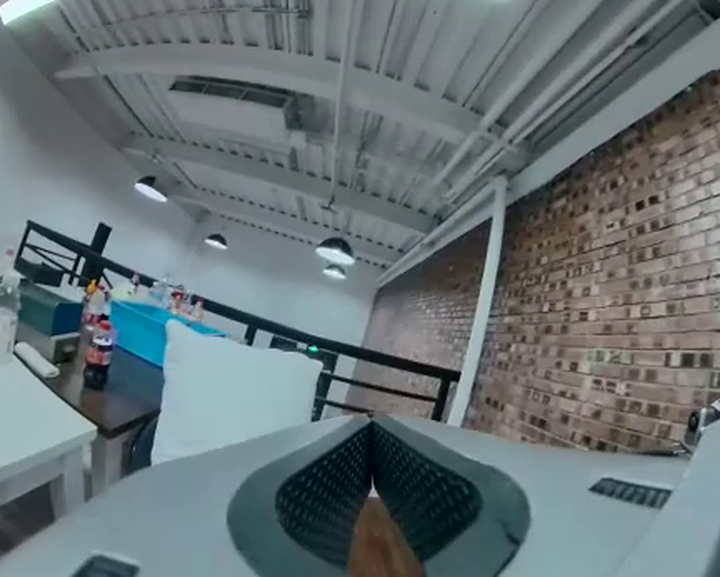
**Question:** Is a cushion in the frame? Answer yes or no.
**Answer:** Yes

